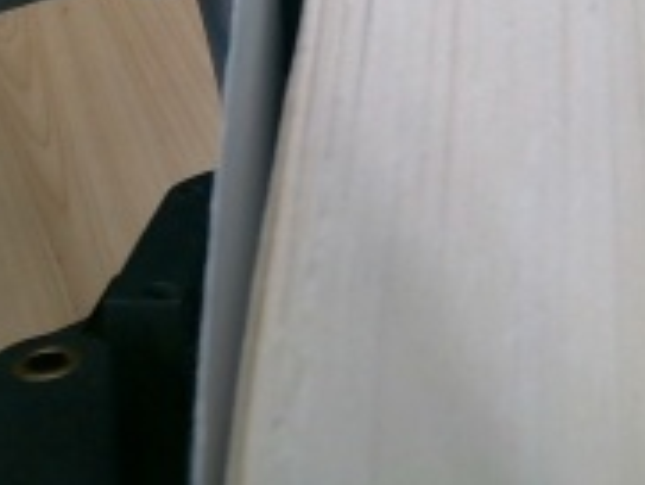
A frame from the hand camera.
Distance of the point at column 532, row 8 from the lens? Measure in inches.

~2.6 inches

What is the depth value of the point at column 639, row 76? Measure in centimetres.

~6.3 centimetres

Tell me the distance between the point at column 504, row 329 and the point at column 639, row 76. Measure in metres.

~0.025 metres

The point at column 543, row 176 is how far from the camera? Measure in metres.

~0.061 metres

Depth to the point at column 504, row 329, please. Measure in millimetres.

~57 millimetres

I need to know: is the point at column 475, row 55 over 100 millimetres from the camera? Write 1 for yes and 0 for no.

0

